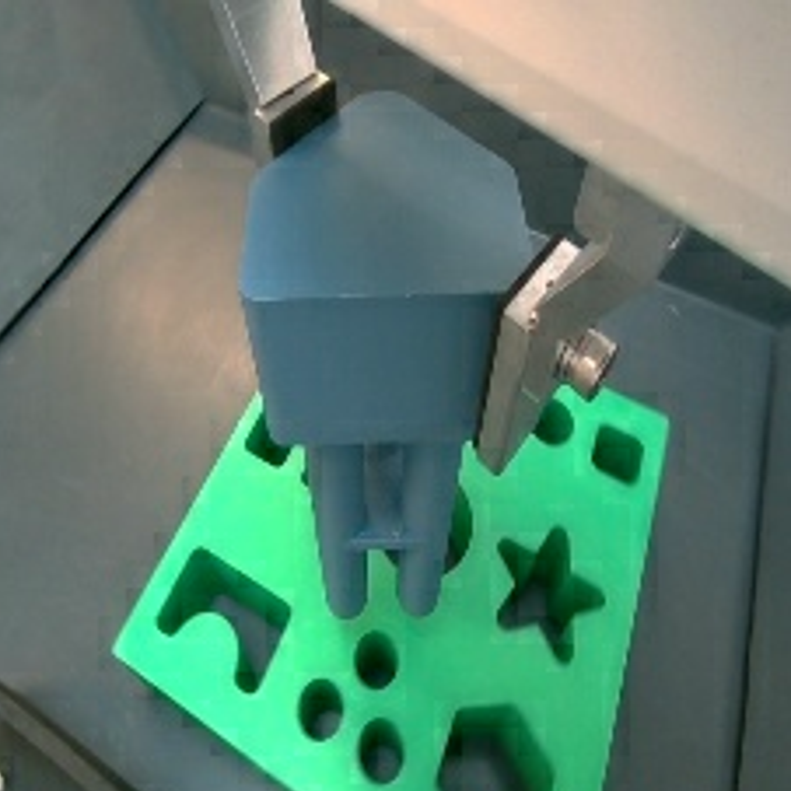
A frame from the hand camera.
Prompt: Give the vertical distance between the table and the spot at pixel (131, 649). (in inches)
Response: 1.9in

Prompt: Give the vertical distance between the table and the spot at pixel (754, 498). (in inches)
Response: 0.0in

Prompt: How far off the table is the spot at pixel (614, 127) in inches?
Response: 10.5in

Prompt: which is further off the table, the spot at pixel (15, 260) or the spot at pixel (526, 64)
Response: the spot at pixel (526, 64)

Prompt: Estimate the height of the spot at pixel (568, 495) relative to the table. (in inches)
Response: 1.9in

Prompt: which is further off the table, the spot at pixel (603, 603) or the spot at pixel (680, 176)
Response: the spot at pixel (680, 176)

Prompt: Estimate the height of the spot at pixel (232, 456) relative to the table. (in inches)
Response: 2.0in

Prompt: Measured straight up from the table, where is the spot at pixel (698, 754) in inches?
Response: 0.0in

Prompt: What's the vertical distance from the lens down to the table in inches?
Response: 12.2in

